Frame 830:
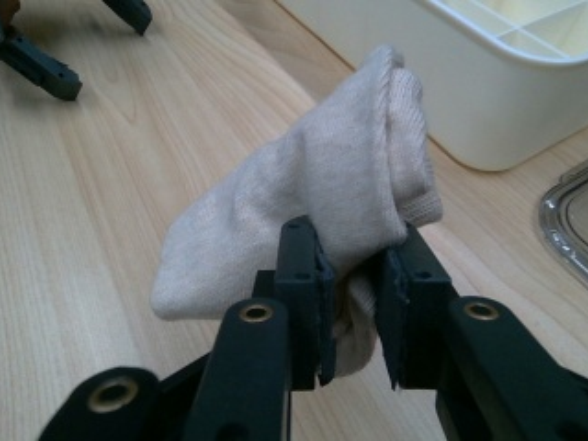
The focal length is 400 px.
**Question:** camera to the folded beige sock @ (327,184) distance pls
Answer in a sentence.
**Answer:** The folded beige sock @ (327,184) appears at a camera distance of 8.7 centimeters.

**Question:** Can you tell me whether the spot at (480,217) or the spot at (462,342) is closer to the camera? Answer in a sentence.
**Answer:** Of the spot at (462,342) and the spot at (480,217), the one nearer the lens is the spot at (462,342).

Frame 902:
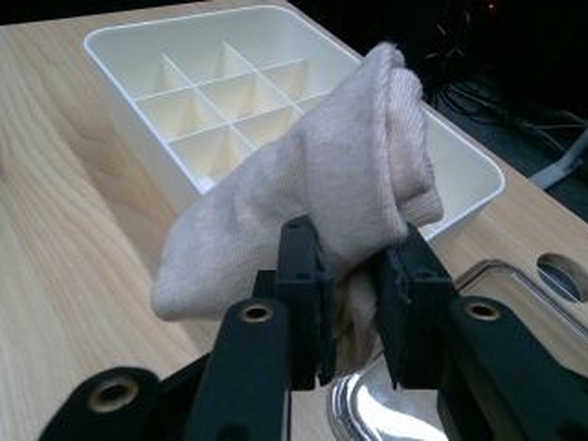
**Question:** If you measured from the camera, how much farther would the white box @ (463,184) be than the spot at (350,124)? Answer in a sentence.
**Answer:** From the viewpoint, the white box @ (463,184) is farther than the spot at (350,124) by approximately 22.2 centimeters.

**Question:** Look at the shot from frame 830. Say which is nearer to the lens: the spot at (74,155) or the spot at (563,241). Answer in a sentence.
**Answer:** Of the two, the spot at (74,155) and the spot at (563,241), the one nearest the camera is the spot at (563,241).

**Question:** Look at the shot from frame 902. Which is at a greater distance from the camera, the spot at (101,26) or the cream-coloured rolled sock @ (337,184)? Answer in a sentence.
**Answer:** Depth comparison of the spot at (101,26) and the cream-coloured rolled sock @ (337,184): the farther is the spot at (101,26).

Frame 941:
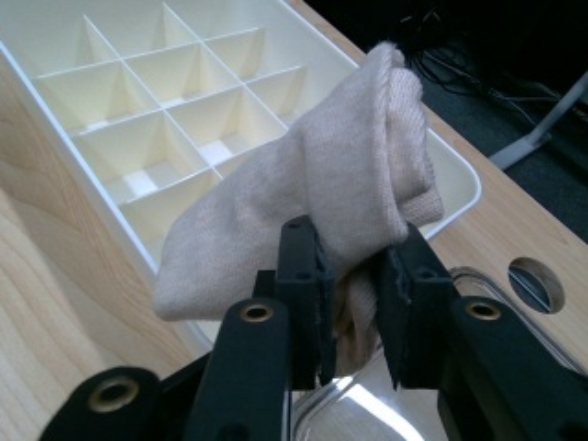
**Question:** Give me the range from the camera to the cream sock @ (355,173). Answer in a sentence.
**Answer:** The estimated depth of the cream sock @ (355,173) from the camera is 8.5 centimeters.

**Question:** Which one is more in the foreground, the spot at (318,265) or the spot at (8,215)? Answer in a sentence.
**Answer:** Checking the spot at (318,265) against the spot at (8,215), the one with less depth is the spot at (318,265).

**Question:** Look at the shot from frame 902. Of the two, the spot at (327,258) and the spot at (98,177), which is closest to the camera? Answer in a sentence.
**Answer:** When the spot at (327,258) and the spot at (98,177) are compared by distance to the camera, the closer is the spot at (327,258).

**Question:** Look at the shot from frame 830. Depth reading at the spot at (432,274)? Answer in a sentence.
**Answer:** The z-distance from the camera to the spot at (432,274) is 7.2 centimeters.

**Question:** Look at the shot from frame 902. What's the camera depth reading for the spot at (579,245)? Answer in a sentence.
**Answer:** From the lens, the spot at (579,245) is about 35.6 centimeters away.

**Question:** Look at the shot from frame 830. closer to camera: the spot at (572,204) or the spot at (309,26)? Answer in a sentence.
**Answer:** Comparing the spot at (572,204) and the spot at (309,26), the smaller distance from the camera belongs to the spot at (572,204).

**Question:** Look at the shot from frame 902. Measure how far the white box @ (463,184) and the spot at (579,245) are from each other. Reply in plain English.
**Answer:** Straight-line distance, the white box @ (463,184) to the spot at (579,245): 14.9 centimeters.

